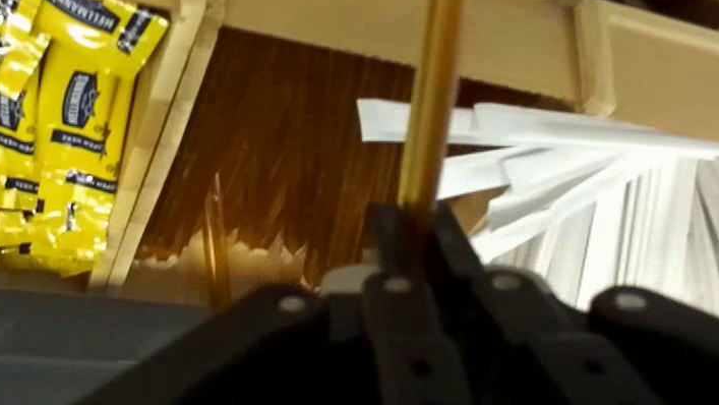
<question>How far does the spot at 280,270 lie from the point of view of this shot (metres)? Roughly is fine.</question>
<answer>0.38</answer>
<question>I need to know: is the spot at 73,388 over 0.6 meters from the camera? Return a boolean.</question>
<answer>false</answer>
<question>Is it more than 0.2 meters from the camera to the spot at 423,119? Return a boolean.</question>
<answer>false</answer>
